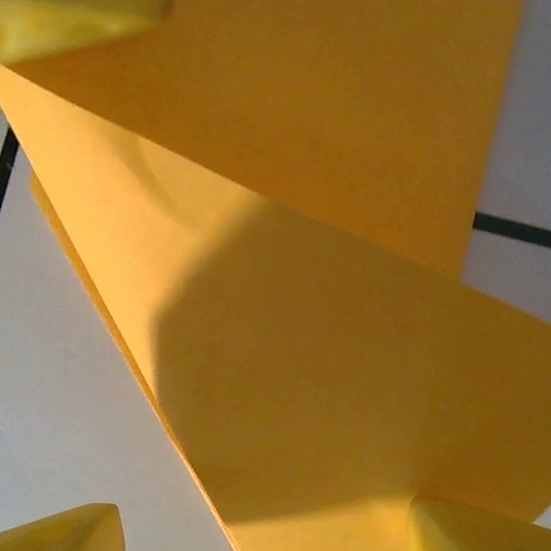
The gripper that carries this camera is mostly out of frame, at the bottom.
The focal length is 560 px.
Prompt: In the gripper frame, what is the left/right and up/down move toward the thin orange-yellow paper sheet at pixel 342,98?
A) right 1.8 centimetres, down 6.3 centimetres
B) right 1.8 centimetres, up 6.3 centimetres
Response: B

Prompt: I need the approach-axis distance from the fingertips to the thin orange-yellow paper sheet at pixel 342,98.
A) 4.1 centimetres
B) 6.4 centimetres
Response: B

